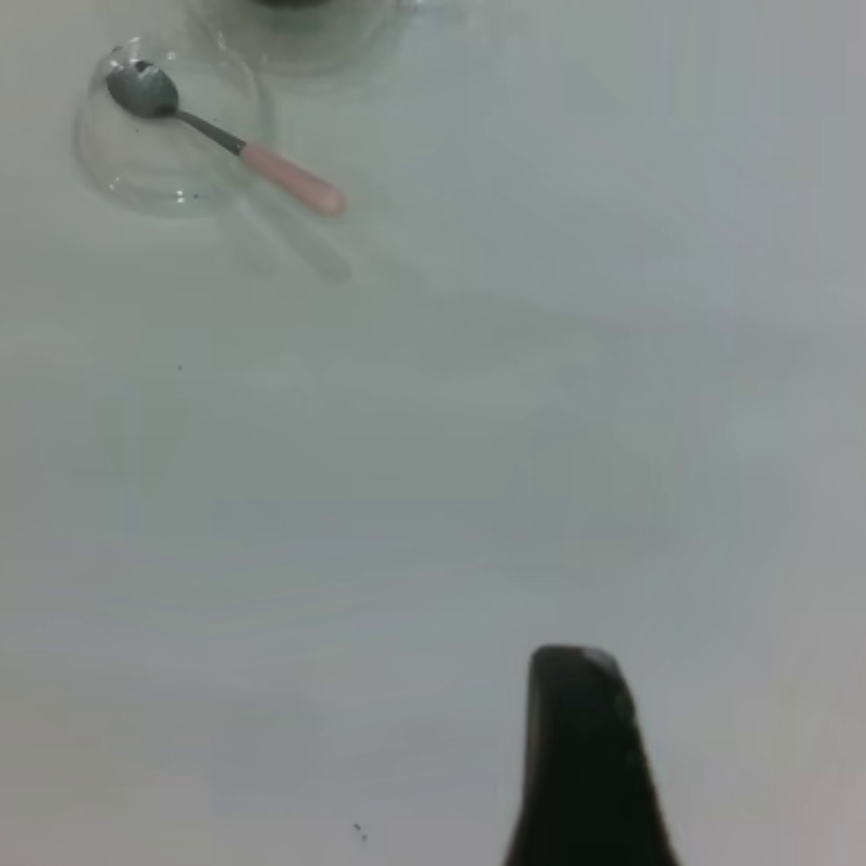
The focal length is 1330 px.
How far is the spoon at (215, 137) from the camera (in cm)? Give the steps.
Real span ≈ 11.8 cm
Edge pixels: (113, 70), (335, 217)
Apparent span = √((335 − 113)² + (217 − 70)²) = 266 px
Distance from the camera = focal length × real span / apparent span = 1330 × 11.8 / 266 = 59.0 cm
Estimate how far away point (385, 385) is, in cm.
51.4
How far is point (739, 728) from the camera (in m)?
0.46
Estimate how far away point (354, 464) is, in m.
0.50
